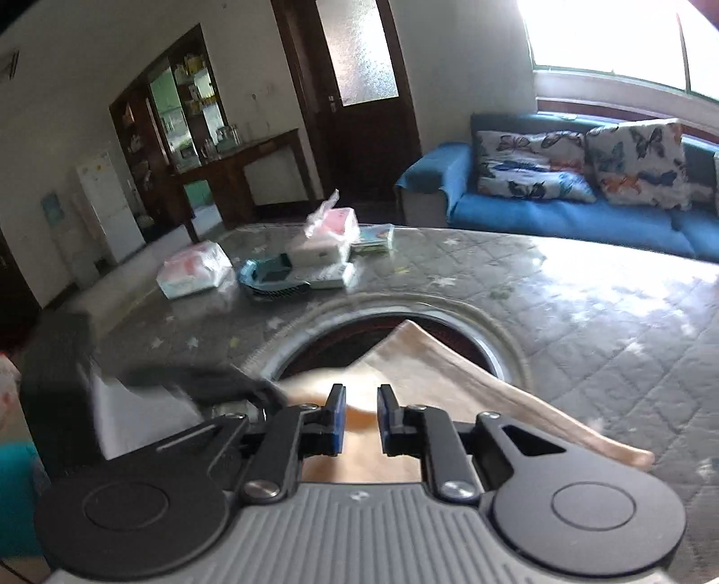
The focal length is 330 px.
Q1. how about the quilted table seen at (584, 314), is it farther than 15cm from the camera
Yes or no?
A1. yes

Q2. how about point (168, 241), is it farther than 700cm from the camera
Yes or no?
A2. no

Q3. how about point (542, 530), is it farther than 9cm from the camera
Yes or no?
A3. no

